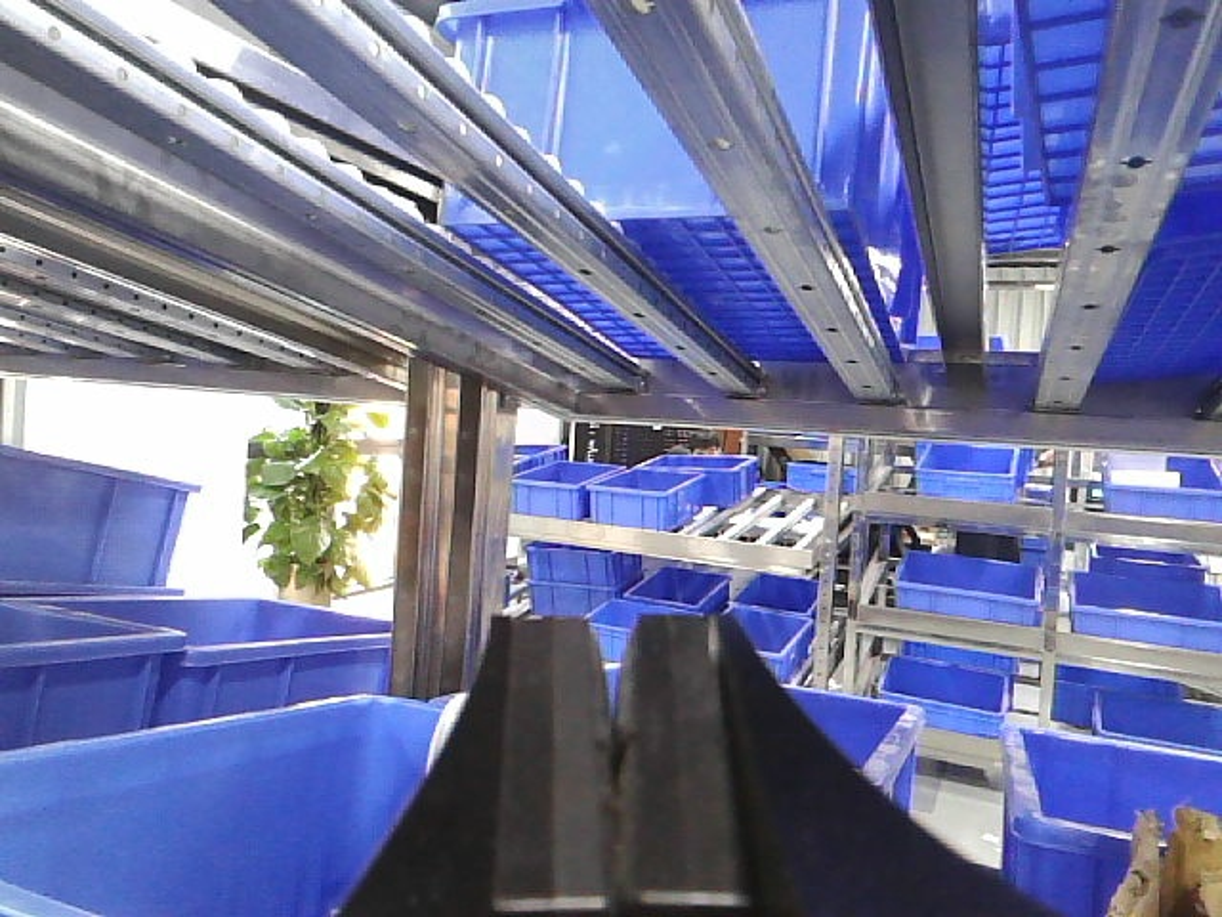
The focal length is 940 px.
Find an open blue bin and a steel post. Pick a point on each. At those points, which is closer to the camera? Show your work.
Open blue bin: at (212, 803), depth ~ 59.1 cm
Steel post: at (449, 516), depth ~ 102.2 cm
Compare the depths: 59.1 < 102.2
Closer to the camera: open blue bin
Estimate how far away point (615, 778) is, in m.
0.089
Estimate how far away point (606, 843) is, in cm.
8.0
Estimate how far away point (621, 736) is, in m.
0.095
